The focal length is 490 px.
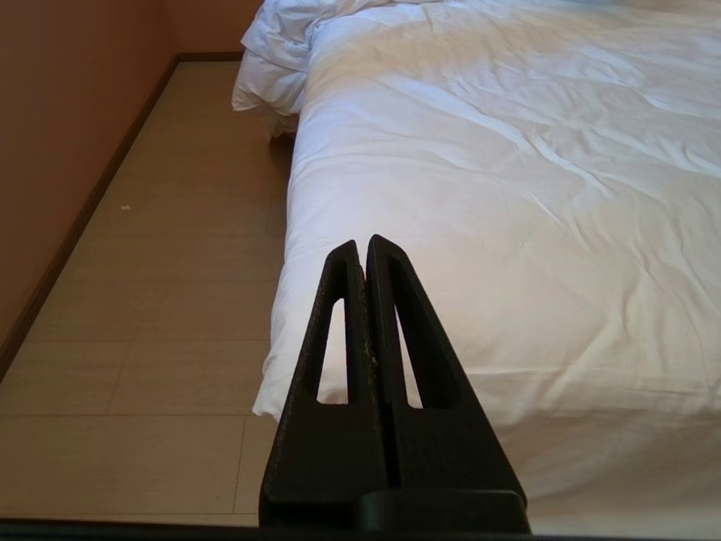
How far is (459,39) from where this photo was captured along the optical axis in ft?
3.272

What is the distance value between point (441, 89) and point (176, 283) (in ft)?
2.880

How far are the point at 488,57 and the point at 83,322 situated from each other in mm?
1130

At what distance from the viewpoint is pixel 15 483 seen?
36.18 inches

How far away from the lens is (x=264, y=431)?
1.023m

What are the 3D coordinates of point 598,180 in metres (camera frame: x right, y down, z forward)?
(0.293, -0.112, 0.630)

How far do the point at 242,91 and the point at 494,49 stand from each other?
66.0cm

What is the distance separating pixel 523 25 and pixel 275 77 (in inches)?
23.26

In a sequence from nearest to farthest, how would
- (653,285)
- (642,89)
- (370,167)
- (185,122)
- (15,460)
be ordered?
(653,285)
(370,167)
(642,89)
(15,460)
(185,122)

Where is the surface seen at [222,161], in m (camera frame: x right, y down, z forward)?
(-0.508, -0.396, 1.739)

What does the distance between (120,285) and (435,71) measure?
987mm

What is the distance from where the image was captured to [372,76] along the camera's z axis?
847 millimetres

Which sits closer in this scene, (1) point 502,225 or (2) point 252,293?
(1) point 502,225

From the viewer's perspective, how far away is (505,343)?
0.458 metres

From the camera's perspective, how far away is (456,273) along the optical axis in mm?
504

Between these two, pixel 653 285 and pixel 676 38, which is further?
pixel 676 38

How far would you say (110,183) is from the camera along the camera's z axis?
5.362 ft

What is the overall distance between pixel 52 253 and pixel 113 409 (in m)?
0.557

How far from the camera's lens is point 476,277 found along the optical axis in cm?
50.0

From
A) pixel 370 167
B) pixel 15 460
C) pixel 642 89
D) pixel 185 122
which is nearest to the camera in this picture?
pixel 370 167

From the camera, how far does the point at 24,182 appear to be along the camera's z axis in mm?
1184

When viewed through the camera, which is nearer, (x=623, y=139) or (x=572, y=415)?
(x=572, y=415)

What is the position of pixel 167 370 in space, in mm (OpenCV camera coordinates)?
(-461, 238, 1112)
